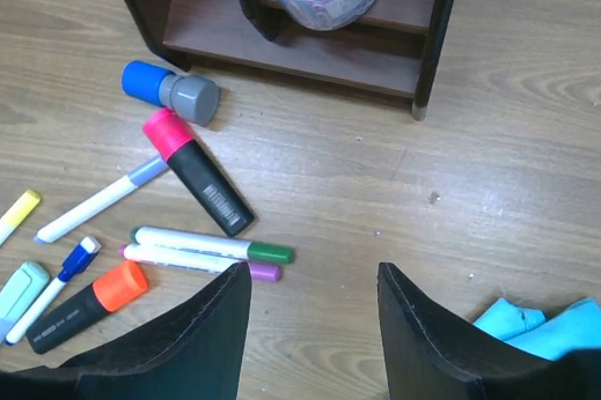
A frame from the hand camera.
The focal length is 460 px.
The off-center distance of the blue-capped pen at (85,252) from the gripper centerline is 18 centimetres to the left.
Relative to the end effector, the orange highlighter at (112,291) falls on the left.
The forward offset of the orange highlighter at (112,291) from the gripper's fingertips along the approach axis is 9 centimetres.
